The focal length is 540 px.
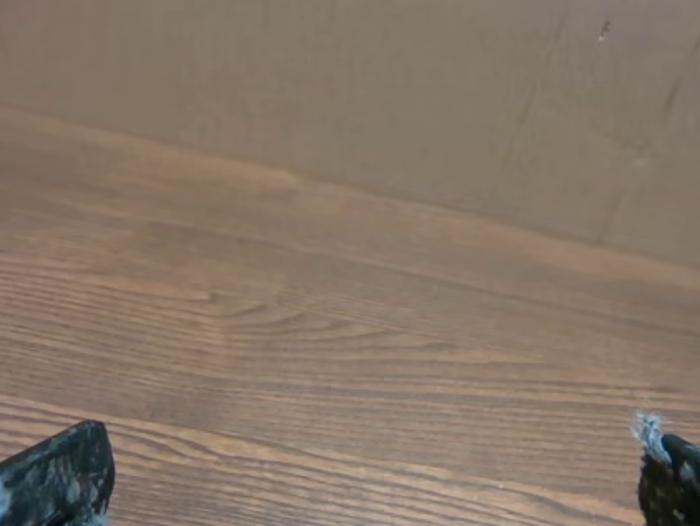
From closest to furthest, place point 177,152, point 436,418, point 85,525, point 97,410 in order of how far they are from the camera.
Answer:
point 85,525
point 97,410
point 436,418
point 177,152

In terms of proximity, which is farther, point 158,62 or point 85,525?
point 158,62

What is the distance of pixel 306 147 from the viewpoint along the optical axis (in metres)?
0.612

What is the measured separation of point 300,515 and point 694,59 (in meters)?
0.574

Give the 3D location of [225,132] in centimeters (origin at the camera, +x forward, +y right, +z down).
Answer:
(61.0, -13.7, -14.5)

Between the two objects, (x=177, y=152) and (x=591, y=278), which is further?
(x=177, y=152)

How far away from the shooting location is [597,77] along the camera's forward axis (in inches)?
21.68

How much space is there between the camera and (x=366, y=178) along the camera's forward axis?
0.625 meters

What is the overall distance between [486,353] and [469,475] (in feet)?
0.386

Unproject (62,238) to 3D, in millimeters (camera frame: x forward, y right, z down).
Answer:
(421, -216, -18)

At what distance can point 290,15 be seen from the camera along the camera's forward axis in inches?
21.49

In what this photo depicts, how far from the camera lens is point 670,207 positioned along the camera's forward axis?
2.014ft

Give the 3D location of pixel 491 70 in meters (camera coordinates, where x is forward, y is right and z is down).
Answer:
(0.556, 0.148, -0.201)

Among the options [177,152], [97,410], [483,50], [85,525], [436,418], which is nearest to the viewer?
[85,525]

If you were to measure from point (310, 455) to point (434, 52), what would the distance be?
0.425m

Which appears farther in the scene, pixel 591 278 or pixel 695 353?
pixel 591 278

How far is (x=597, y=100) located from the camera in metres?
0.563

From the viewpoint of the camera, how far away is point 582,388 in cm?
39.4

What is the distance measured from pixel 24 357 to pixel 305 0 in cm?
40.8

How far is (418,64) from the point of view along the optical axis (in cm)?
55.9

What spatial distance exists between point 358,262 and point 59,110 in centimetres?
38.9

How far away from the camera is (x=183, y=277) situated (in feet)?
1.350

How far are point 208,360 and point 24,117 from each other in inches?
16.30
